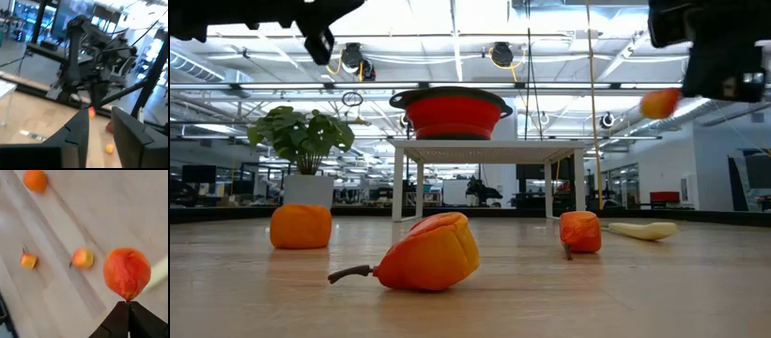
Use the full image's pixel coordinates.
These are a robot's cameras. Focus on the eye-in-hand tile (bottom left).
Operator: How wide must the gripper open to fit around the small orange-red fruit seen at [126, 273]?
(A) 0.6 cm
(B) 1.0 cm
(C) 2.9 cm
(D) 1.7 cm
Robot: C
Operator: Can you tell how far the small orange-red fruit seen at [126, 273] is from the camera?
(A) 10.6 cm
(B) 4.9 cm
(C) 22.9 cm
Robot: A
